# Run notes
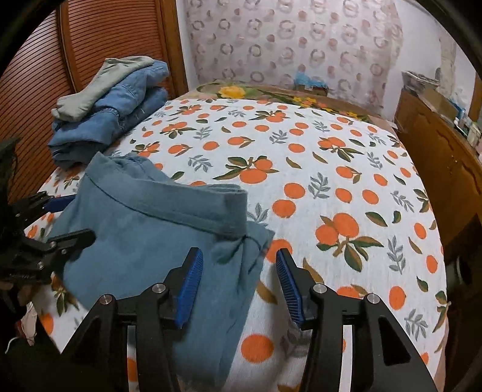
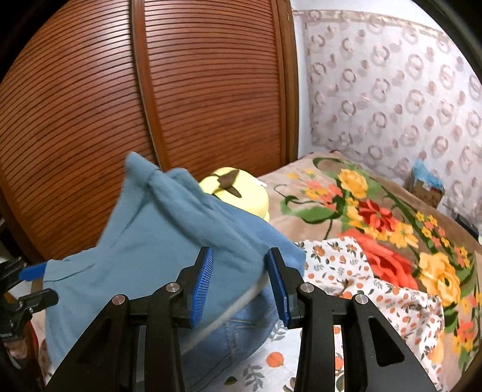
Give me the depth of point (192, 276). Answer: Depth: 9.2 cm.
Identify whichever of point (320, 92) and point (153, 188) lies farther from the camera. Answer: Looks like point (320, 92).
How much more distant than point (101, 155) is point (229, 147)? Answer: Looks like 35.9 cm.
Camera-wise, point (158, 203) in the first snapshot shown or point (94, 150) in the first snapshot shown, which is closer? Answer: Point (158, 203) in the first snapshot shown is nearer the lens.
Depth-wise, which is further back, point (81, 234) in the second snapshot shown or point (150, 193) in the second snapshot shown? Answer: Looks like point (81, 234) in the second snapshot shown.
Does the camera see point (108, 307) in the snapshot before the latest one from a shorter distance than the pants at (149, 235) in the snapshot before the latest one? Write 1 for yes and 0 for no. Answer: 1
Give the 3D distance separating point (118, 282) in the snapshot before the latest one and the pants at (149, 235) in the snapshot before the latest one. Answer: Just about 4.6 cm.
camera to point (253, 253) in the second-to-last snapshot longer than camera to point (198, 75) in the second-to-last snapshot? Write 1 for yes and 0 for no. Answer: 0
